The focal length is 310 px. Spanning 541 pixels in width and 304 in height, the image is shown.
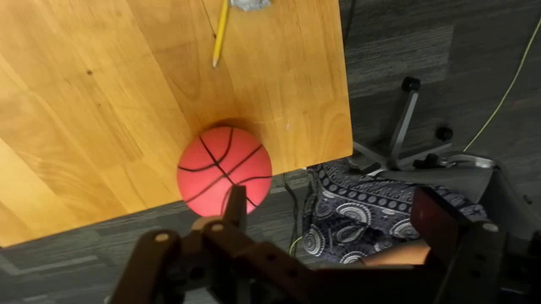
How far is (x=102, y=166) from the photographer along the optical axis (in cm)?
44.5

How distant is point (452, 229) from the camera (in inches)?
4.99

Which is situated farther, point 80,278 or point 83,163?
point 80,278

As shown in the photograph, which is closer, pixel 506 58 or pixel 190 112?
pixel 190 112

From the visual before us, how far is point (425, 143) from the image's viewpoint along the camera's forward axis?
1.738 m

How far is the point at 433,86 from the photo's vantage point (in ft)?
5.009

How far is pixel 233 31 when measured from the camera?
35.5 centimetres

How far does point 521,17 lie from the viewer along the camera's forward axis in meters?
1.362

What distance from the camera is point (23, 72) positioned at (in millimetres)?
357

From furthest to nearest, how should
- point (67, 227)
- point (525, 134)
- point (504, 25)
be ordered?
point (525, 134) → point (504, 25) → point (67, 227)

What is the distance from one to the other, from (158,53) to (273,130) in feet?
0.583

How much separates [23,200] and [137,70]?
28.6 centimetres

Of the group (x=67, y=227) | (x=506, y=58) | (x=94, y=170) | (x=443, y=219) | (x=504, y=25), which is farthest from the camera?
(x=506, y=58)

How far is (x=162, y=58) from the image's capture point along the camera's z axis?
0.366 m

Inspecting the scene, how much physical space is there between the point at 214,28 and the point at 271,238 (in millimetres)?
1827

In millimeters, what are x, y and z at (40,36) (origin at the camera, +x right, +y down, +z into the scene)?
(-251, -128, 336)

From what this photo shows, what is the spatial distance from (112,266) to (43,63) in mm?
2060

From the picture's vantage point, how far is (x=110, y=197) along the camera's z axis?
1.579 ft

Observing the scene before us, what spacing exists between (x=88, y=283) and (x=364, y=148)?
6.676 feet

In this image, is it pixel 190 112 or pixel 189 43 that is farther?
pixel 190 112

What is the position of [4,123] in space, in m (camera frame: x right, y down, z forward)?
(-0.336, -0.038, 0.389)

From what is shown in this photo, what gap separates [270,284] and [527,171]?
2494 mm

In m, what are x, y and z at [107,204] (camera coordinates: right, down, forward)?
(-0.259, 0.080, 0.489)
